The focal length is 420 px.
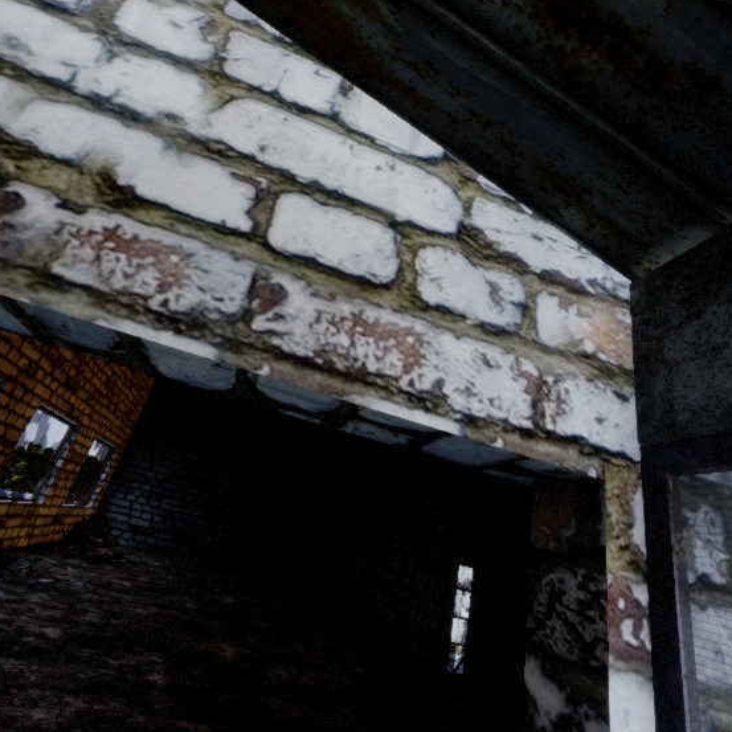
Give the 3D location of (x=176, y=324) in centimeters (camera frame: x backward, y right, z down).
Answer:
(-95, -43, -9)

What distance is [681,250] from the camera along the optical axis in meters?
1.26

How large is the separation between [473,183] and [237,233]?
79cm

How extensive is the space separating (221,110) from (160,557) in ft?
58.0

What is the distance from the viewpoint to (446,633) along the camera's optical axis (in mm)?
8098

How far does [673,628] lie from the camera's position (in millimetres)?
988

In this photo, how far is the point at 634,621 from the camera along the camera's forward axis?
1045 mm

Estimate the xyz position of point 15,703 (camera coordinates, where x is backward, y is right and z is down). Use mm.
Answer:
(-3957, -3137, 3007)

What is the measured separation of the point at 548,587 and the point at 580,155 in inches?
48.6

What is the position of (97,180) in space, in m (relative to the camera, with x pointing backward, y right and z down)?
(-1.00, -0.65, -0.45)

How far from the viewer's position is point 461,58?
114 centimetres

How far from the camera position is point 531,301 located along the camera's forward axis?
1.28 metres

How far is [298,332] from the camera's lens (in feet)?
3.38

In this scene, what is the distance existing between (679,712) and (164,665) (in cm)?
659

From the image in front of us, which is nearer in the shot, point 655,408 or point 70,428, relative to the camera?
point 655,408

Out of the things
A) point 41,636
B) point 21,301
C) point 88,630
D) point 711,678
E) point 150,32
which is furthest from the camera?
point 88,630

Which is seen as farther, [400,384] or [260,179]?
[260,179]

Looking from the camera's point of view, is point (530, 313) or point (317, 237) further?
point (530, 313)

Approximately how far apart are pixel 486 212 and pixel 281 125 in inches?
27.0

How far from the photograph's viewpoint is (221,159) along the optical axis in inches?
44.2

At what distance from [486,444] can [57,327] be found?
107cm

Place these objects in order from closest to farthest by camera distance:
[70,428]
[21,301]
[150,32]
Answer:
[21,301] → [150,32] → [70,428]

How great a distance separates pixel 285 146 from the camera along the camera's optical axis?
3.93ft
